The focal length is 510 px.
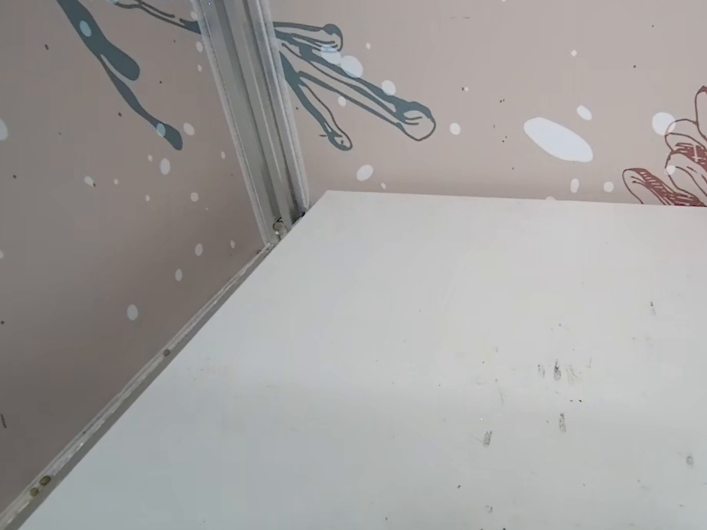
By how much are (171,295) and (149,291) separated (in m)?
0.022

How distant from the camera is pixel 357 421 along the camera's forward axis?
27.9 cm

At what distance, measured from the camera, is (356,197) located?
51.1cm

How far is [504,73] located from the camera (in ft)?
1.423

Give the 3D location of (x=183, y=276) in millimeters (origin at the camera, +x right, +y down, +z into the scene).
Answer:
(-129, 10, 466)

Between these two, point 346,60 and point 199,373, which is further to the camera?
point 346,60

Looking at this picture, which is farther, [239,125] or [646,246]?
[239,125]

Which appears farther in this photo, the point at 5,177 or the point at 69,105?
the point at 69,105

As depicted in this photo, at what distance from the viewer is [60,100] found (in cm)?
37.3

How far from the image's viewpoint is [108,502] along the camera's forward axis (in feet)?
0.892

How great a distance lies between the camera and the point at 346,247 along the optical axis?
1.433ft

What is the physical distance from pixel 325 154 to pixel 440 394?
1.011ft

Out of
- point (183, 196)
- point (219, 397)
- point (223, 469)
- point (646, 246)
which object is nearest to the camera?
point (223, 469)

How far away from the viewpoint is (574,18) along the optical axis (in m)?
0.394

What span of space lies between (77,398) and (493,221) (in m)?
0.317

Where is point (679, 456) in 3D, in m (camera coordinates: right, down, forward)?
(0.154, 0.086, 0.214)

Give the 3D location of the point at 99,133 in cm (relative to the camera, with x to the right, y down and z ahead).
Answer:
(-15.7, -7.8, 39.7)

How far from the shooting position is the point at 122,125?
414 mm

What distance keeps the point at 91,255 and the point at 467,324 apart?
0.817 ft

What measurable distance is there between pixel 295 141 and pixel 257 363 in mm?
259

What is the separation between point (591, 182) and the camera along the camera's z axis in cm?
44.2

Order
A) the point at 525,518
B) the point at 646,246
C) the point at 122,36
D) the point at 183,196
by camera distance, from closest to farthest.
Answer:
the point at 525,518 → the point at 646,246 → the point at 122,36 → the point at 183,196

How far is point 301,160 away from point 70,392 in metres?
0.268
